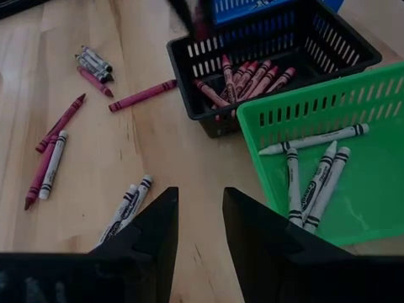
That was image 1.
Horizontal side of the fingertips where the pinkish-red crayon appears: left
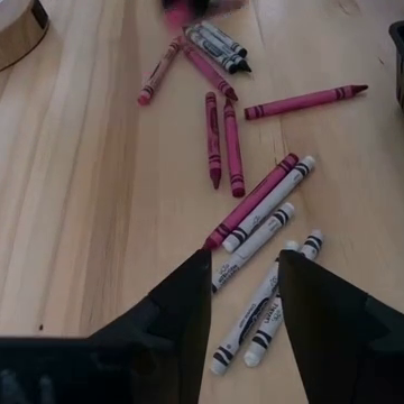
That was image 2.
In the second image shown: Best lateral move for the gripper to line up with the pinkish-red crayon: right.
